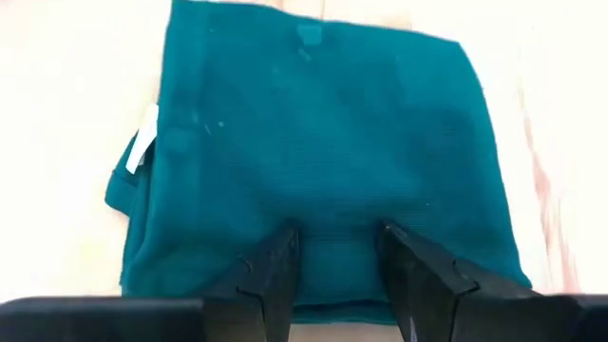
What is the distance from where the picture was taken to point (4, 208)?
11.1 centimetres

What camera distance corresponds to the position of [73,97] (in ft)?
0.411

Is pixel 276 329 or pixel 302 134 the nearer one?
pixel 276 329

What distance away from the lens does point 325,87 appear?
0.369 ft

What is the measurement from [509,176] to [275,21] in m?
0.107

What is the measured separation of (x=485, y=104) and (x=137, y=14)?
0.498ft

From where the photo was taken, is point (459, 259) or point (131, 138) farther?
point (131, 138)

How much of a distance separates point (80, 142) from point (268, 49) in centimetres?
8.2

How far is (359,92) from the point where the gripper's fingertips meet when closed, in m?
0.050

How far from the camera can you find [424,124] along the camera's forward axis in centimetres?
10.8

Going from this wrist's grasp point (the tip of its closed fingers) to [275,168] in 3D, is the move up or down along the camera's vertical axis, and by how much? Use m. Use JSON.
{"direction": "up", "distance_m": 0.021}

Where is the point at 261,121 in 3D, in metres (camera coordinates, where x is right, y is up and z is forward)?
(-0.016, 0.019, 0.107)

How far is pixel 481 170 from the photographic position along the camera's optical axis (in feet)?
0.342

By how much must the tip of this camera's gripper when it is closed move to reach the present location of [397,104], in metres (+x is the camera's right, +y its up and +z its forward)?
(0.022, 0.044, 0.001)

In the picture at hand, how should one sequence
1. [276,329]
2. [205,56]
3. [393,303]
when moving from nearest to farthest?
[276,329] → [393,303] → [205,56]

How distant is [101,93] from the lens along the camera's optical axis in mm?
126

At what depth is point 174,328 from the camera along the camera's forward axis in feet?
0.117

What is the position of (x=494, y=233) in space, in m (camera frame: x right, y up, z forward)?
(0.061, -0.019, 0.100)

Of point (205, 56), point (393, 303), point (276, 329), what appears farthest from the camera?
point (205, 56)

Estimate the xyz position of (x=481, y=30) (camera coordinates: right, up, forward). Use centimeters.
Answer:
(7.6, 6.3, 13.3)

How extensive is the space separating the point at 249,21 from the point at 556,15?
134 mm

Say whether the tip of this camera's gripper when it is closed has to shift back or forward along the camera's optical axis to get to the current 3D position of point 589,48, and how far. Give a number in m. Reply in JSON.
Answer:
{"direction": "forward", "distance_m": 0.020}

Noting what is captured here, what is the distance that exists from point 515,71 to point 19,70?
0.209m

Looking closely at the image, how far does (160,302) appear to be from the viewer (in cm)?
3.5

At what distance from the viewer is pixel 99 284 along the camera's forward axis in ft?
0.342

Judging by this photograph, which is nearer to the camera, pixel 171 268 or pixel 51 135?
pixel 171 268

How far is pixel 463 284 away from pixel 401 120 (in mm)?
63
